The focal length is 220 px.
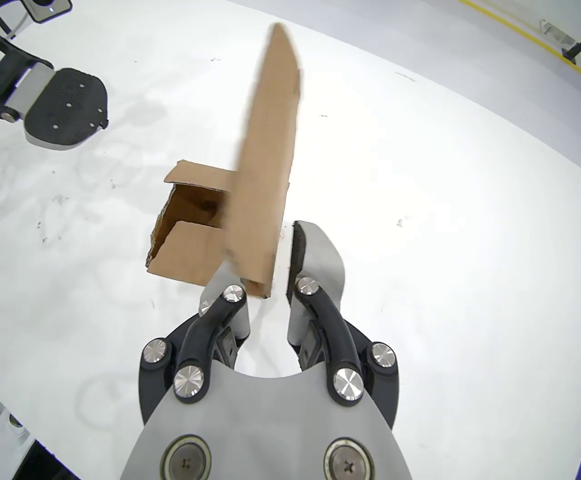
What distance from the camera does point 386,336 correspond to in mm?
201

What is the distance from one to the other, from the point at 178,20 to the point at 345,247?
16.66 inches

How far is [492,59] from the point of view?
1277 mm

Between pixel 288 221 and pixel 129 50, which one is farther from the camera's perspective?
pixel 129 50

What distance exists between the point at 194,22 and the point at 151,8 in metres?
0.089

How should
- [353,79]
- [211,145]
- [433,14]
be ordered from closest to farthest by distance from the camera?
1. [211,145]
2. [353,79]
3. [433,14]

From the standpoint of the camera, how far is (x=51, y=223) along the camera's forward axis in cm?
22.4

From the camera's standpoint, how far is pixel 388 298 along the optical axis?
0.210m

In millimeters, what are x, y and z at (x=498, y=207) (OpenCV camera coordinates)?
(261, -38, 240)

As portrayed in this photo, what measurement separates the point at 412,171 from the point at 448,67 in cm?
165.5

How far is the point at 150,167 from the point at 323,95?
23.4cm

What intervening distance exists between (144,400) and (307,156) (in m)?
0.248

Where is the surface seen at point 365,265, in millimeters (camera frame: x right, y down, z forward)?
(87, 28, 219)

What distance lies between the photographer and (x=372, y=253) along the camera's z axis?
22.2 centimetres

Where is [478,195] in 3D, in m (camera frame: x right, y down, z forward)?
(0.238, -0.051, 0.244)

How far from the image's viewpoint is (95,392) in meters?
0.183

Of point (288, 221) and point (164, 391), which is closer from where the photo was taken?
point (164, 391)

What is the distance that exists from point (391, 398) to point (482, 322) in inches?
8.86

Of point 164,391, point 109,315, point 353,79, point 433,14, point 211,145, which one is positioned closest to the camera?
point 164,391

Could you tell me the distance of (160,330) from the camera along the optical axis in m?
0.198

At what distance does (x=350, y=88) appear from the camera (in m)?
0.284

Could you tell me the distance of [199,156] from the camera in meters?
0.249

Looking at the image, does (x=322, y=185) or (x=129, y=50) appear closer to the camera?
(x=322, y=185)
